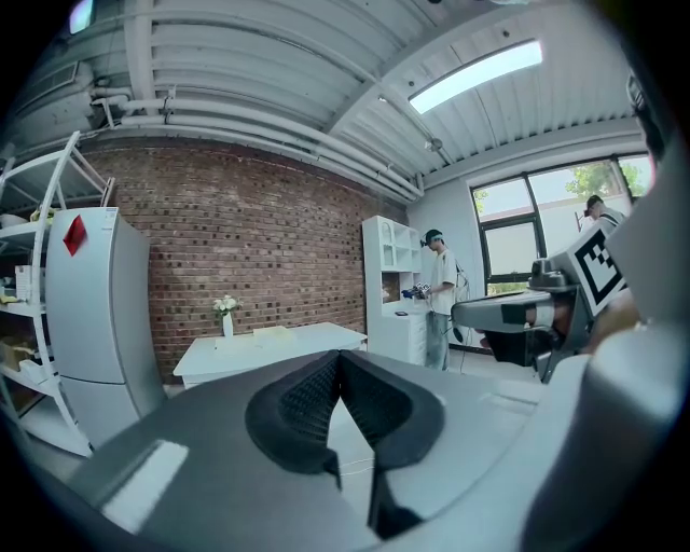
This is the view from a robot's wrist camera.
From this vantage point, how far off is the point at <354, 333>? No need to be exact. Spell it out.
One hundred twenty-three centimetres
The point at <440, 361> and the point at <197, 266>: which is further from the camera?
The point at <440, 361>
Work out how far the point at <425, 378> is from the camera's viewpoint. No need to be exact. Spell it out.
Six centimetres
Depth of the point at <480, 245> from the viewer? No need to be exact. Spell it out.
One hundred ninety-seven centimetres
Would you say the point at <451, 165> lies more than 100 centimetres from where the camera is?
Yep
